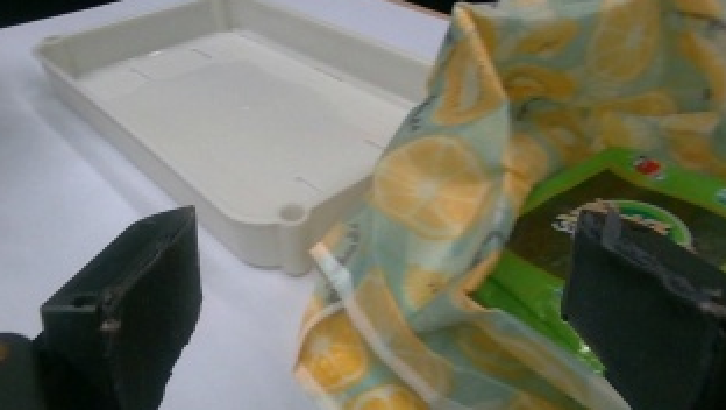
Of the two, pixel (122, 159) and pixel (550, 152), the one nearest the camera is pixel (550, 152).
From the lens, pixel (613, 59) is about 25.1 cm away.
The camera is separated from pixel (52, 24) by 52.3 cm.
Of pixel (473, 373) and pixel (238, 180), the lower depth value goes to pixel (473, 373).
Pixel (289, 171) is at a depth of 33.0 cm.
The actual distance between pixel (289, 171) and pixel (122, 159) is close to 11.7 cm.
